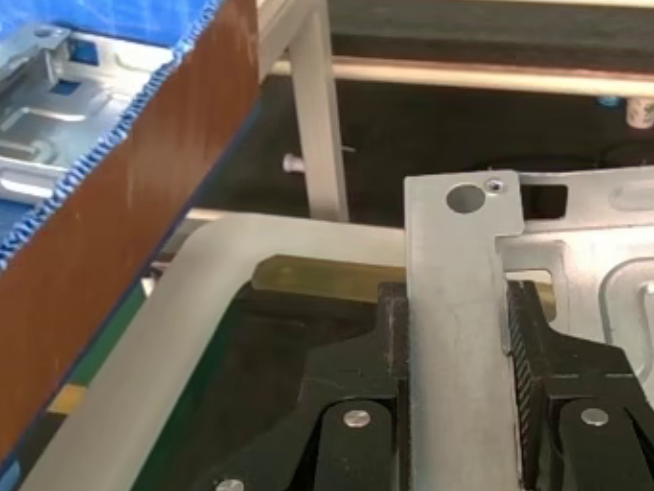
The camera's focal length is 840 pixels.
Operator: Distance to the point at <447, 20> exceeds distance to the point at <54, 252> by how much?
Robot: 30.2 inches.
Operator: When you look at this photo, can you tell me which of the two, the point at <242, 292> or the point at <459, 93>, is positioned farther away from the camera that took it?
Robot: The point at <459, 93>.
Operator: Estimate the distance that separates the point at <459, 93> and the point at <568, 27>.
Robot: 28.2 inches.
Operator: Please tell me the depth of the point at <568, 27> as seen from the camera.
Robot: 38.7 inches.
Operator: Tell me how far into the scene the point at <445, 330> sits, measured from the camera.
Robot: 6.3 inches.
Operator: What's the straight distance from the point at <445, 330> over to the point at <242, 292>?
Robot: 20.3 inches.
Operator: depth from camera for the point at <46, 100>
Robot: 17.0 inches.
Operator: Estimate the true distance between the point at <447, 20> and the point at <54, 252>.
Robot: 33.3 inches.
